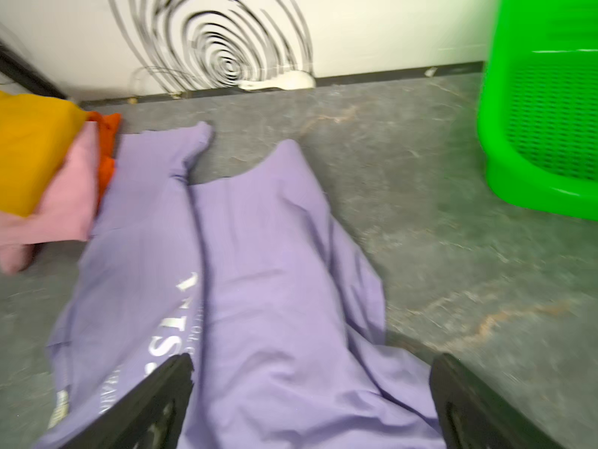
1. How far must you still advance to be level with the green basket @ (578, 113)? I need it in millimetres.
236 millimetres
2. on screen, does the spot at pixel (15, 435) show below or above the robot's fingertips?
Below
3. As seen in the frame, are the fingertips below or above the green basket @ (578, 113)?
Below
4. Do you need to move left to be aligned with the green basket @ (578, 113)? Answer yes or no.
No
